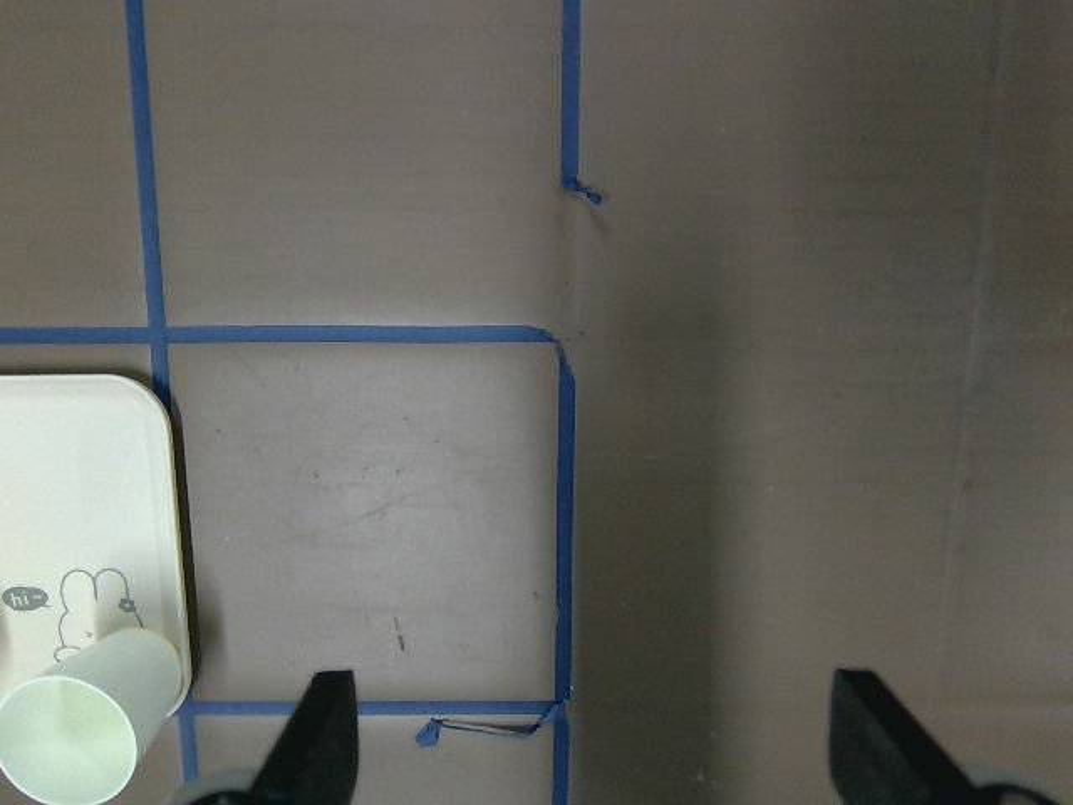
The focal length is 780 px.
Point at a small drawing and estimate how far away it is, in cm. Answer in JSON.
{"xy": [98, 604], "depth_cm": 48.2}
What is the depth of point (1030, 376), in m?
0.463
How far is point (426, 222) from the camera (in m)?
0.446
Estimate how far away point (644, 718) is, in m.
0.499
